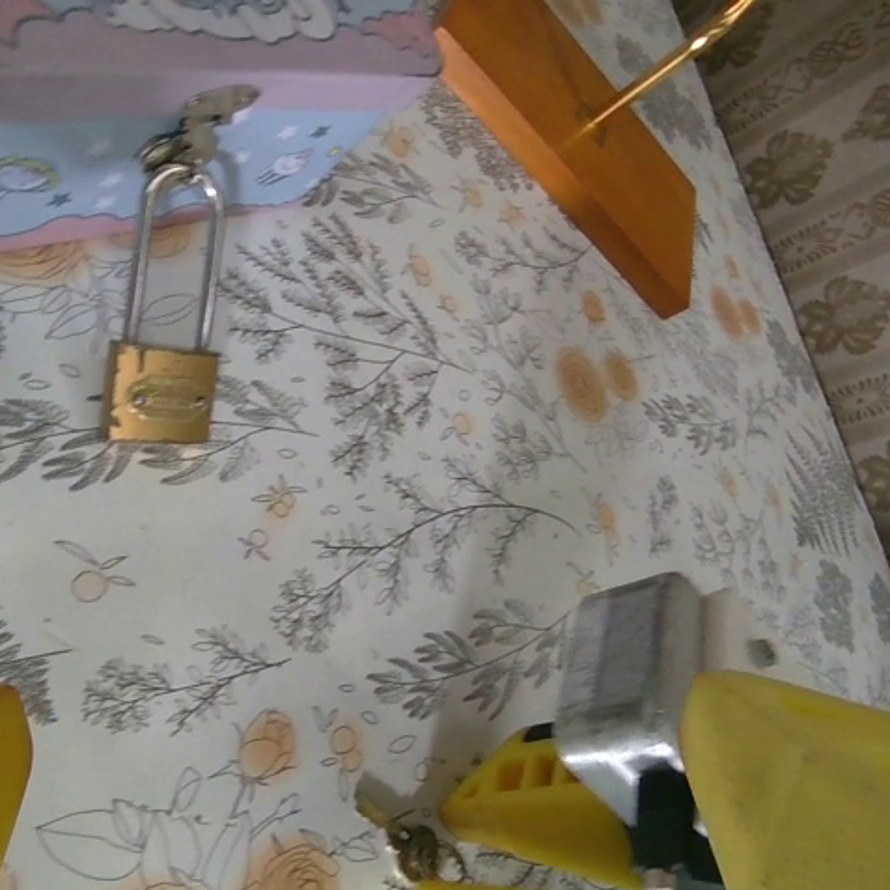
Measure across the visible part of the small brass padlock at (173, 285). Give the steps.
Physical size ≈ 7.2 cm
Edge pixels: (154, 441), (188, 165)
Size in the image = sqrt((188 - 154)^2 + (441 - 165)^2) = 278 px
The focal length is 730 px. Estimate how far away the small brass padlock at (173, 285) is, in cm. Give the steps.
Distance = focal length * physical size / size in the image = 730 * 7.2 / 278 = 18.9 cm
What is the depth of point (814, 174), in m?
0.620
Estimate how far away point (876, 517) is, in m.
0.601
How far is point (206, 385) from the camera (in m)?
0.200
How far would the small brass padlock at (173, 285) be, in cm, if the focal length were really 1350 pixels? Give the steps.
Distance = focal length * physical size / size in the image = 1350 * 7.2 / 278 = 35.0 cm
